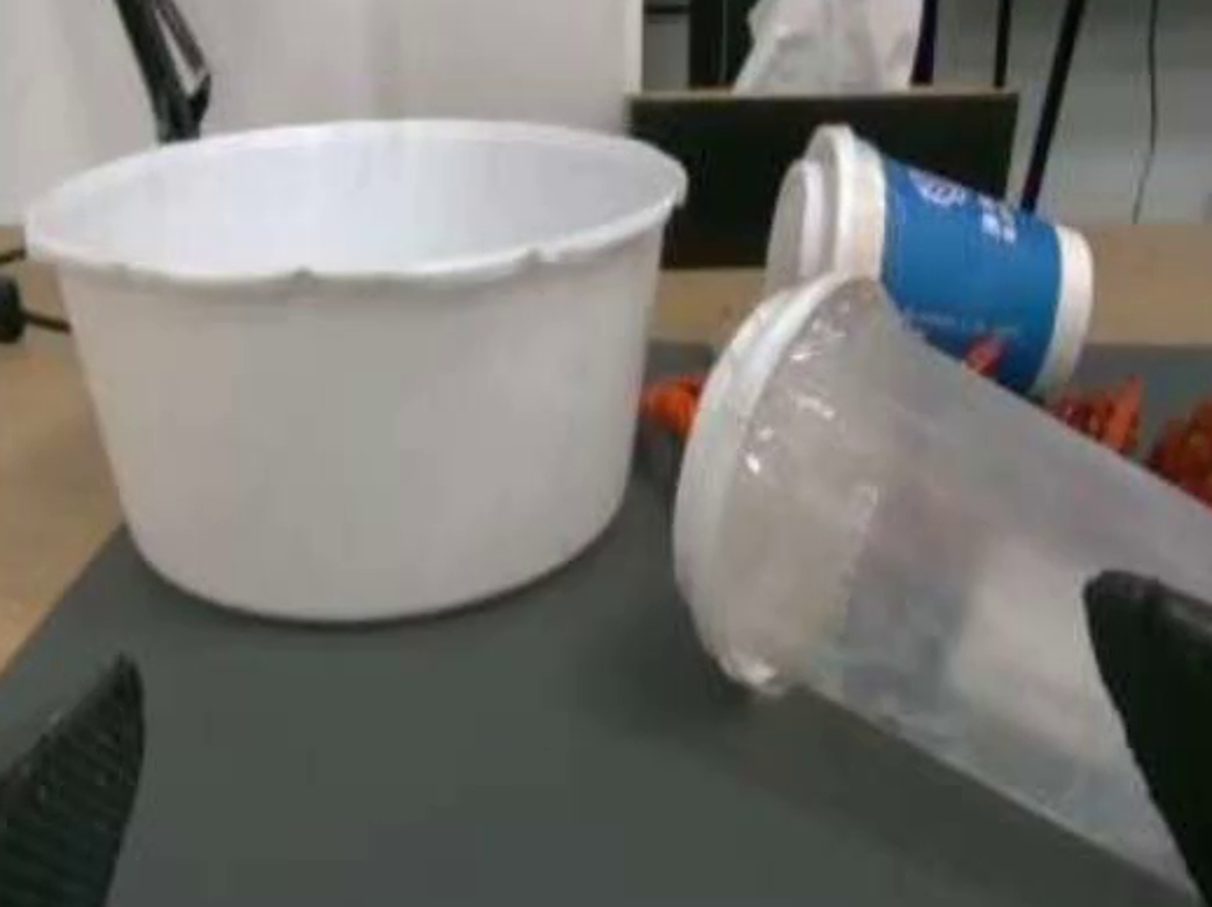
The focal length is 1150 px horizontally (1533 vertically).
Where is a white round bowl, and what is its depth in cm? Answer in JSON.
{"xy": [373, 358], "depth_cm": 31.7}
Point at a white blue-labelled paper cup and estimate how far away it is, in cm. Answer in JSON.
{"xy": [946, 260], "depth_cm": 46.0}
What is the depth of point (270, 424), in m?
0.327
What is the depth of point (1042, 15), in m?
2.492
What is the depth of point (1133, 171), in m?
2.605
